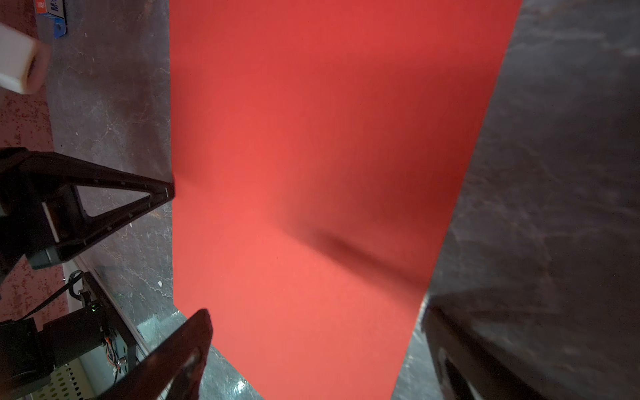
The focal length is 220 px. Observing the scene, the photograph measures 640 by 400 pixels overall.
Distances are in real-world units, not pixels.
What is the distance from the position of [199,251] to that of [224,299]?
4.3 centimetres

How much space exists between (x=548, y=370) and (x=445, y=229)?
54 mm

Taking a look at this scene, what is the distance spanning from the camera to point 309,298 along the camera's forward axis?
5.18 inches

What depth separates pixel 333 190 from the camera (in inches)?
4.44

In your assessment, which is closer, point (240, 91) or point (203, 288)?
point (240, 91)

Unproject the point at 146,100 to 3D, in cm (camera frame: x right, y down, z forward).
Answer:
(-15.5, -8.1, 20.4)

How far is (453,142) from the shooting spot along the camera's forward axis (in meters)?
0.083

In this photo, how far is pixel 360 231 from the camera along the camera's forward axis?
0.354ft

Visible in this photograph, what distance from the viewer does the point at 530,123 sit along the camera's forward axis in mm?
71

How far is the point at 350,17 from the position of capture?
0.316ft

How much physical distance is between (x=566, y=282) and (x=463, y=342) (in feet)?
0.122

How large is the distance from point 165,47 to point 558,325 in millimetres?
268

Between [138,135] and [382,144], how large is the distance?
0.799 ft

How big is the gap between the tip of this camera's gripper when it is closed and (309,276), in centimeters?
3.5

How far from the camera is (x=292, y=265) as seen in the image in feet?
0.444

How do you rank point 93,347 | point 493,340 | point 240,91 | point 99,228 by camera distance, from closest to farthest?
1. point 493,340
2. point 240,91
3. point 99,228
4. point 93,347

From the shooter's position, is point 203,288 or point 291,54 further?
point 203,288

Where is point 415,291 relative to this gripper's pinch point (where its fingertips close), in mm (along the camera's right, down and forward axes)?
(43, -12, 3)

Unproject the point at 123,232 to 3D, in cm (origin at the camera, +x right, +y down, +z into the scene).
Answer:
(-24.6, 4.4, 28.5)

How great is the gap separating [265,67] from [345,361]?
158 millimetres

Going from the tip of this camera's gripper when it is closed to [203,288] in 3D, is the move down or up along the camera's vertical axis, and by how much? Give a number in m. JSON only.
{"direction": "down", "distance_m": 0.025}

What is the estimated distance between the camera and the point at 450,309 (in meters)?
0.092

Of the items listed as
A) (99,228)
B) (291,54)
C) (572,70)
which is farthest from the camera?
(99,228)

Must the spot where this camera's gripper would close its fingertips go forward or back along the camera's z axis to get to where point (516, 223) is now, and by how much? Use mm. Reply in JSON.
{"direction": "back", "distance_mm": 19}

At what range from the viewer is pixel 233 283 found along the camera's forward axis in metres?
0.171

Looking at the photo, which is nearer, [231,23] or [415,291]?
[415,291]

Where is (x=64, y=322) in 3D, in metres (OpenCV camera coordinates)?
(-0.382, 0.179, 0.338)
